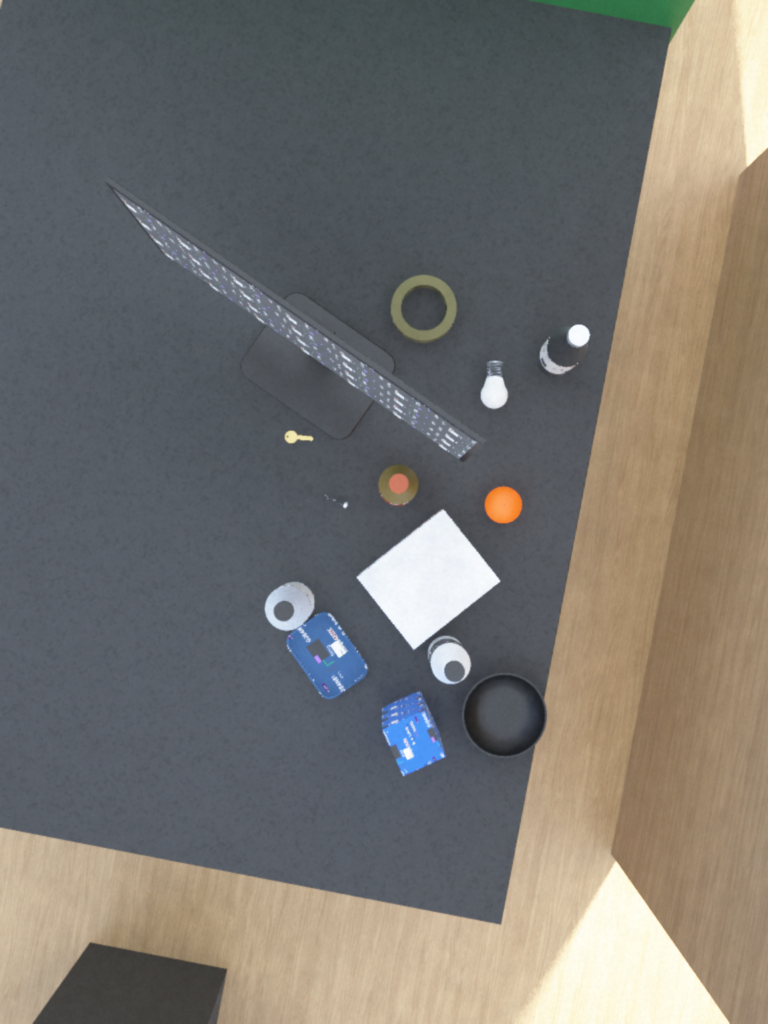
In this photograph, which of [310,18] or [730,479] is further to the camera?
[730,479]

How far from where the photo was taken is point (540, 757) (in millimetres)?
2483

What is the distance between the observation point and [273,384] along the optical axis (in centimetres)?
183.8

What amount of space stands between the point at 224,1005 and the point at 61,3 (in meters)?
2.054

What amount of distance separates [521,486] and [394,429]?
0.231 m

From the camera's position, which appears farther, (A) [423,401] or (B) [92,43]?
(B) [92,43]

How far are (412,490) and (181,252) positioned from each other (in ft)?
1.647

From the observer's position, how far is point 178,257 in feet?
5.359

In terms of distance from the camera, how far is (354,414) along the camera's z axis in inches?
72.35

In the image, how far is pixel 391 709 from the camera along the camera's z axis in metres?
1.778

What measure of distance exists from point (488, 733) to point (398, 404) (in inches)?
23.91

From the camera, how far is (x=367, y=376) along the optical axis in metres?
1.482

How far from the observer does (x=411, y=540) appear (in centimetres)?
175.6

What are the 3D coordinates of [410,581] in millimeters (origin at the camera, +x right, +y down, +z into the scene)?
(42, 110, 1755)

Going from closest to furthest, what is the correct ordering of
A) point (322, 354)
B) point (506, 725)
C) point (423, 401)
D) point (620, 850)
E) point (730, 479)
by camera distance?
point (423, 401) → point (322, 354) → point (506, 725) → point (730, 479) → point (620, 850)

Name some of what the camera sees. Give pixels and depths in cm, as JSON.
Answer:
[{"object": "bottle", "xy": [563, 350], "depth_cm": 167.8}]

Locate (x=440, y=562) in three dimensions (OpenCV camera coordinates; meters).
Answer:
(0.089, 0.080, 1.755)

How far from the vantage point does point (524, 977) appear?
2.475 meters
